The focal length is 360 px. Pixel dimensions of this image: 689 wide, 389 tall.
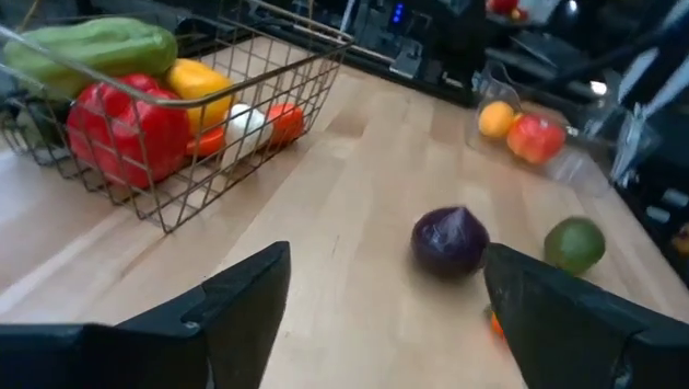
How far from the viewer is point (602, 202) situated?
21.77 inches

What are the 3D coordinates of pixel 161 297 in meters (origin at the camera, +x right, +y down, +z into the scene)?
(-0.125, 0.070, 0.242)

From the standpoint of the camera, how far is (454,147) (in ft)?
1.857

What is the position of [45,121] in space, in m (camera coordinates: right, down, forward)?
(-0.237, -0.058, 0.281)

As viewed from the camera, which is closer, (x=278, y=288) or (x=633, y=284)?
(x=278, y=288)

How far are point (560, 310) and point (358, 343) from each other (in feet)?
0.664

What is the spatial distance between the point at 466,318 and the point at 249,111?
0.852 ft

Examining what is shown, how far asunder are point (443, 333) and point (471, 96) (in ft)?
1.959

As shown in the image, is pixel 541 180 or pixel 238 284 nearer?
pixel 238 284

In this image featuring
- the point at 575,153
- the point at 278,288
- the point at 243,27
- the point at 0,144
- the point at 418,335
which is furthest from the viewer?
the point at 243,27

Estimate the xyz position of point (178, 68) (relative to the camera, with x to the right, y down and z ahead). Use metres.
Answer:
(-0.165, -0.125, 0.354)

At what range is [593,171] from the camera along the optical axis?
0.553m

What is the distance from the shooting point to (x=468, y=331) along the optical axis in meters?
0.284

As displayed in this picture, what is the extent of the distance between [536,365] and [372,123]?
500 millimetres

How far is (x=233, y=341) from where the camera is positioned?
7.6 cm

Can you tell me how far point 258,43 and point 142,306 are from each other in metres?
0.611

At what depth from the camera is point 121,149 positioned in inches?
10.77

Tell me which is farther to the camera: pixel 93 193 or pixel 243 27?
pixel 243 27

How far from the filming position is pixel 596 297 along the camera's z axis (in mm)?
71

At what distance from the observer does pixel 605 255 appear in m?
0.429

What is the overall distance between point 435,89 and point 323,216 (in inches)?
19.93

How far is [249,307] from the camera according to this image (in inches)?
3.30

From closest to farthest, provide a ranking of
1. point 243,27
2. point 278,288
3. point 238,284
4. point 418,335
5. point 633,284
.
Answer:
point 238,284
point 278,288
point 418,335
point 633,284
point 243,27
